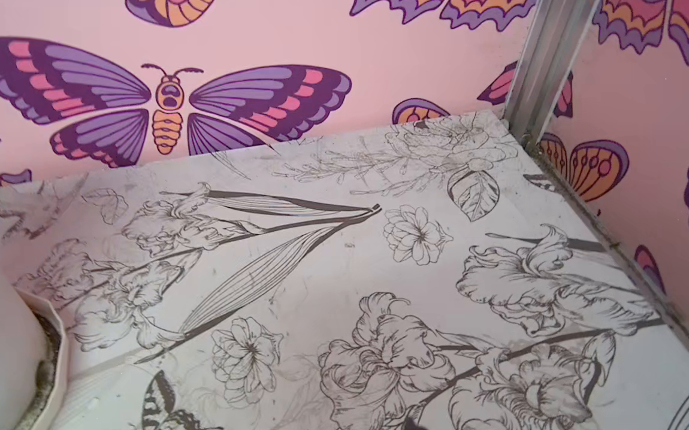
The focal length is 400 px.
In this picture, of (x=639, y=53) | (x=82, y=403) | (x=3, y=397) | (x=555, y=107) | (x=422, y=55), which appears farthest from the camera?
(x=555, y=107)

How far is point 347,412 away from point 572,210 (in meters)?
0.262

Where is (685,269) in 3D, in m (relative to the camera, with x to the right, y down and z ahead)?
(0.258, 0.040, 0.377)

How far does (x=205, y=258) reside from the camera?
34.9cm

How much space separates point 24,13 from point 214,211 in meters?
0.244

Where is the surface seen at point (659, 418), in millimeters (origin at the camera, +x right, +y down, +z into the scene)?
(184, 115, 285)

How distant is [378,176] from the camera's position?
0.425 metres

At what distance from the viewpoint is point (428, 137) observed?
0.470 metres

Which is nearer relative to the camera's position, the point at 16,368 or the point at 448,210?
the point at 16,368

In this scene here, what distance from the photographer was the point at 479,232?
0.380m

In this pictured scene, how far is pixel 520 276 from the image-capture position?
1.149 feet

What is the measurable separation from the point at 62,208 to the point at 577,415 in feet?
1.538

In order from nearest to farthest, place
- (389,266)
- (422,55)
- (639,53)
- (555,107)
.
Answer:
(389,266)
(639,53)
(422,55)
(555,107)

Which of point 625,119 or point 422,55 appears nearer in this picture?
point 625,119

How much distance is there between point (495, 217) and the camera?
39.3 cm

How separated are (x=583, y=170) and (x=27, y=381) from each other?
1.731ft

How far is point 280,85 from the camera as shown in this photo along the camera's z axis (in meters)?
0.433

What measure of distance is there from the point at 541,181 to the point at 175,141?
377mm

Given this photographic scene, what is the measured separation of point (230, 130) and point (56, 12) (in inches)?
7.76

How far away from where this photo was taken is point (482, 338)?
31.3cm

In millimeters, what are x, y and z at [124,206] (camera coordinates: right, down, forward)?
(-231, -8, 389)

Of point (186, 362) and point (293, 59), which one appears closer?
point (186, 362)

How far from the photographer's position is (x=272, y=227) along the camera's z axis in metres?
0.377
